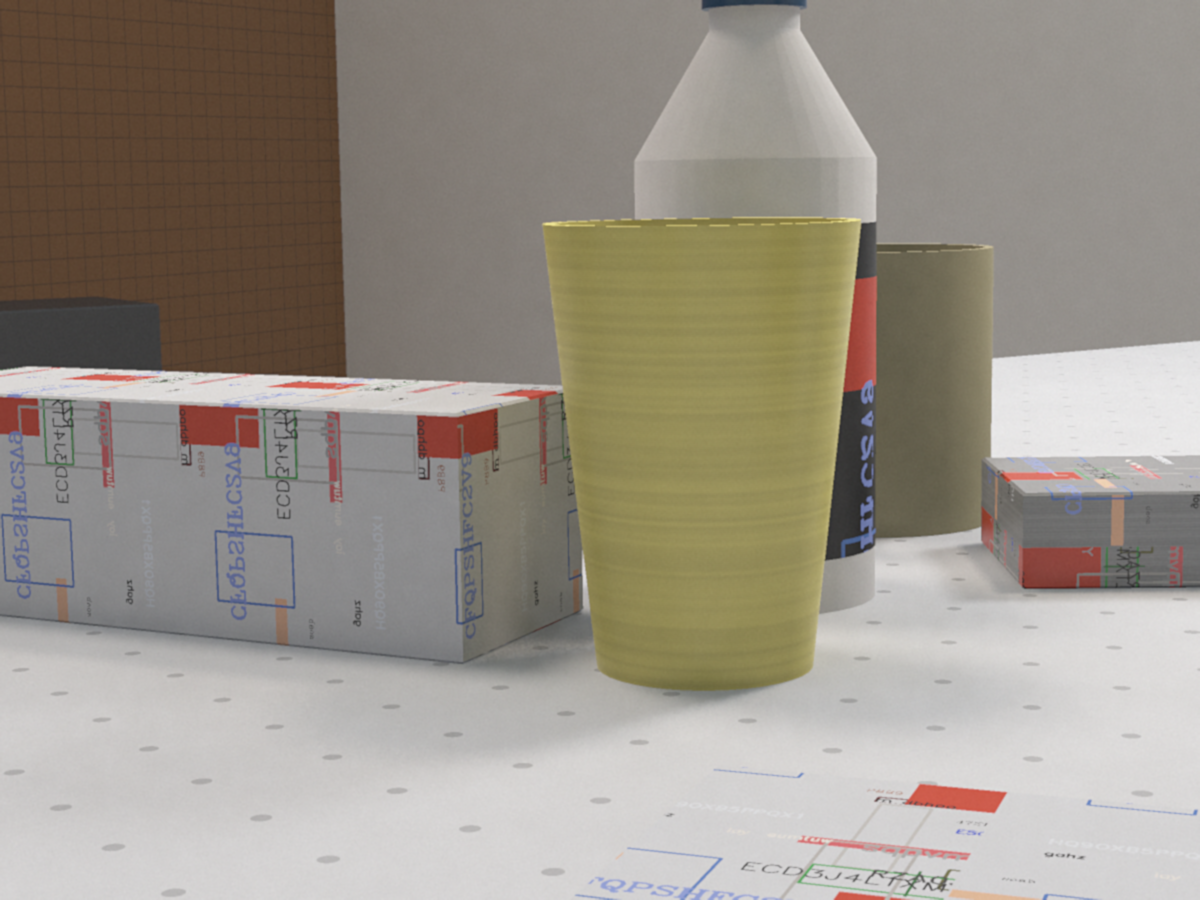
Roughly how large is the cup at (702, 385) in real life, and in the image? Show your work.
True size ≈ 11.3 cm
Endpoints: (701, 218), (706, 690)
Size in the image = √((706 − 701)² + (690 − 218)²) = 472 px
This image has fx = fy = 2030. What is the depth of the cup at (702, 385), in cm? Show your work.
Depth = focal length × true size ÷ size in the image = 2030 × 11.3 ÷ 472 = 48.6 cm
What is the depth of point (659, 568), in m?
0.484
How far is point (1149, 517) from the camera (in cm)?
59.6
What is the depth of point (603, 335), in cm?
47.7
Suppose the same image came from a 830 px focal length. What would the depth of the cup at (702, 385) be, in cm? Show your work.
Depth = focal length × true size ÷ size in the image = 830 × 11.3 ÷ 472 = 19.9 cm
